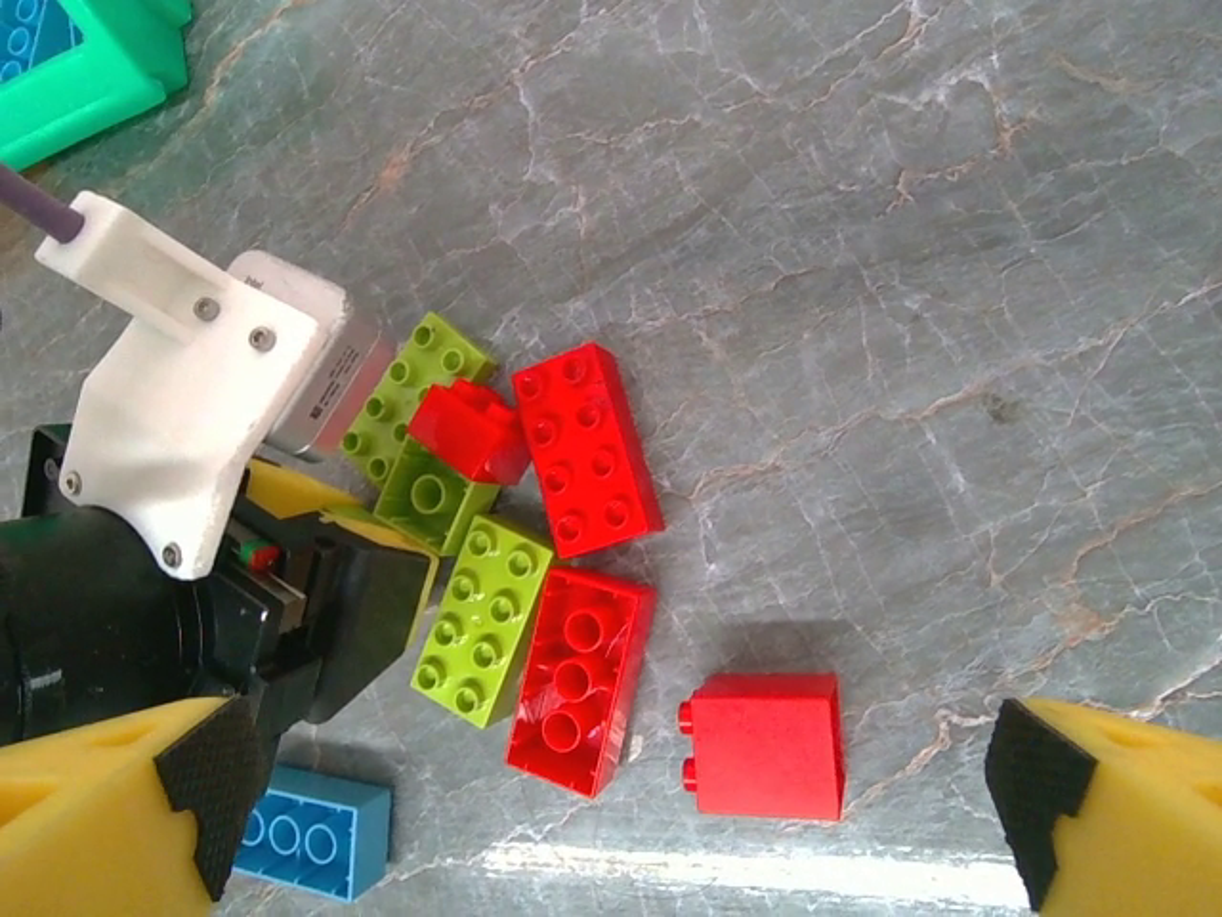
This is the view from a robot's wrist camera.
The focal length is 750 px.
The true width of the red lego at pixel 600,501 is 34 mm.
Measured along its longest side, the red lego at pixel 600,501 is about 62 mm.
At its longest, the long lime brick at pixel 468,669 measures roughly 63 mm.
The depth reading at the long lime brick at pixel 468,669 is 246 mm.
